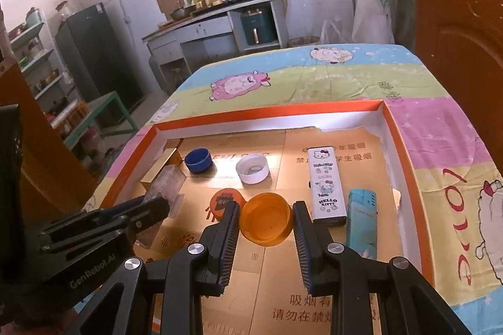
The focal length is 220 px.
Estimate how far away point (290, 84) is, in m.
0.334
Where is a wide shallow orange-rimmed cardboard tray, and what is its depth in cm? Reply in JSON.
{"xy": [404, 163], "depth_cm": 14.8}
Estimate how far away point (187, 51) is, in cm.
163.2
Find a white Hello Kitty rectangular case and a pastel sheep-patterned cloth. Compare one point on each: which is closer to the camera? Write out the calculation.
White Hello Kitty rectangular case: at (325, 184), depth ≈ 16.5 cm
Pastel sheep-patterned cloth: at (342, 80), depth ≈ 31.4 cm
Comparison: 16.5 < 31.4
Answer: white Hello Kitty rectangular case
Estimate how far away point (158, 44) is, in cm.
155.2
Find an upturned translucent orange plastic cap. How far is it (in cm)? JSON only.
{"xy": [266, 219], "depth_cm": 11.6}
